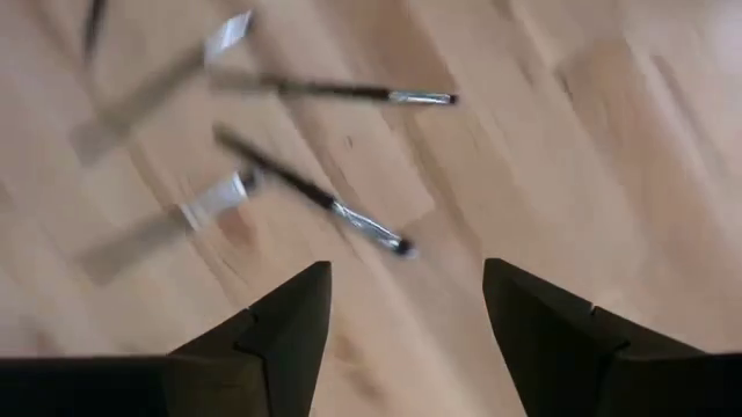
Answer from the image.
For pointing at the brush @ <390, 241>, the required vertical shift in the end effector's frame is down.
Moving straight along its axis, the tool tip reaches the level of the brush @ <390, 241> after 0.10 m.
